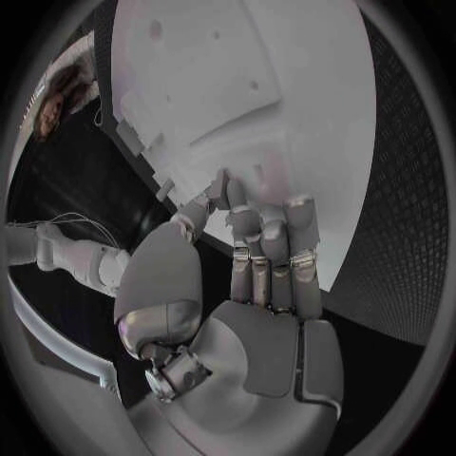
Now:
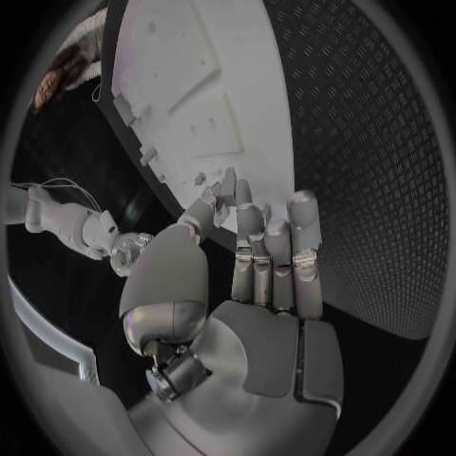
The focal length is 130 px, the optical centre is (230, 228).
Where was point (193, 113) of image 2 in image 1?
[229, 153]
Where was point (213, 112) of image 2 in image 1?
[263, 158]
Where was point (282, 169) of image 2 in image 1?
[341, 226]
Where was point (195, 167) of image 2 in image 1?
hidden
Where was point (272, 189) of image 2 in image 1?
[323, 240]
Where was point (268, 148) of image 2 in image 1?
[329, 206]
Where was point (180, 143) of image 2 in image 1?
[207, 180]
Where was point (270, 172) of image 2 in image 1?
[325, 227]
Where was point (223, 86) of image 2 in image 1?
[280, 124]
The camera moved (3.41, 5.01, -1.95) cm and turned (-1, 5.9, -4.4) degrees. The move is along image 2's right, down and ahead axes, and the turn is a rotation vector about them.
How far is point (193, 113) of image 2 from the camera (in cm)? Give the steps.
Same point in image 1: (229, 153)
Lens distortion: too large to triangulate
Estimated depth ≈ 12.0 cm
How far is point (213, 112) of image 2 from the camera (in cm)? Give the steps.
Same point in image 1: (263, 158)
Lens distortion: too large to triangulate
Estimated depth ≈ 10.7 cm
